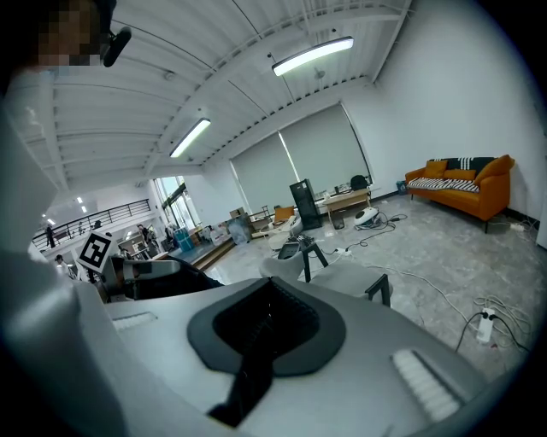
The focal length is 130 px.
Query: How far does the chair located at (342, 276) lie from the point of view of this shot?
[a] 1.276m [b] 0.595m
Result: [b]
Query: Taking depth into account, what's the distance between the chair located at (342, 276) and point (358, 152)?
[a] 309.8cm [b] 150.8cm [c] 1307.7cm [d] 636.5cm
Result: [a]
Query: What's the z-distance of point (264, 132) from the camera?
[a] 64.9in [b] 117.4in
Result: [b]
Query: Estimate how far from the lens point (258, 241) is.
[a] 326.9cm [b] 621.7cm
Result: [a]
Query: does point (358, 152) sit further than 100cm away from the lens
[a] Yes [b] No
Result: [a]
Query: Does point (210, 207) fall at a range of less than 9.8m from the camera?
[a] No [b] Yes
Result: [b]
